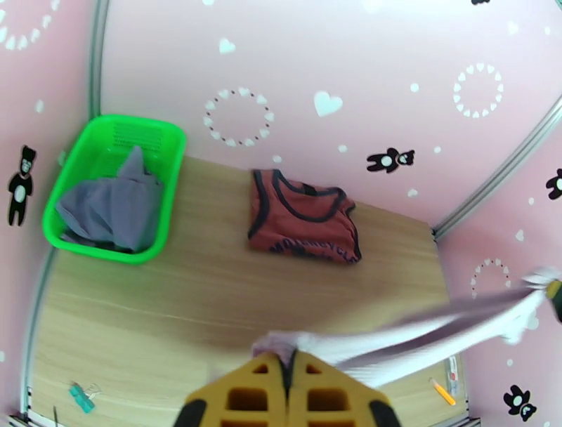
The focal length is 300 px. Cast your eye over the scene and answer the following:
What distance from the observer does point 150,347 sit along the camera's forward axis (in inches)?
17.83

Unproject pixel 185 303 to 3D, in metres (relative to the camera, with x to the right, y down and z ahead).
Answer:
(-0.195, 0.162, 0.531)

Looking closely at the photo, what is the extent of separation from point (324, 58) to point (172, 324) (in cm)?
60.9

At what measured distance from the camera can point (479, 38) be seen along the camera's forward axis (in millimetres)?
461

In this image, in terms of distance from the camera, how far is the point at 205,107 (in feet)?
2.08

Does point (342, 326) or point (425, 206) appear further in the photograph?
point (425, 206)

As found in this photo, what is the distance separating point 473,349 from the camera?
74.0cm

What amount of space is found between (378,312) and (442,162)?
473 mm

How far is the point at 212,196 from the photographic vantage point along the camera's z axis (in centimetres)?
70.1

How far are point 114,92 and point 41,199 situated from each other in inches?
12.01

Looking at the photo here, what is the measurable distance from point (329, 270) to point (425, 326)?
1.982 ft

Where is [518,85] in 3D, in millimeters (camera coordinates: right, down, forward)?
(635, -367, 534)

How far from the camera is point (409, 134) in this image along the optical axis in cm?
70.4

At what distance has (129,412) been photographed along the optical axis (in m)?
0.36

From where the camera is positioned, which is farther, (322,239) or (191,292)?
(322,239)

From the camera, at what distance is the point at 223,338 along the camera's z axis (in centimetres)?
52.1

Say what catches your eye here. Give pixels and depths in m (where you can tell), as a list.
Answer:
- grey-lavender shirt [112, 211]: 0.488 m
- green basket [166, 182]

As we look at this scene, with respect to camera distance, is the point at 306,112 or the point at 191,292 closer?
the point at 191,292
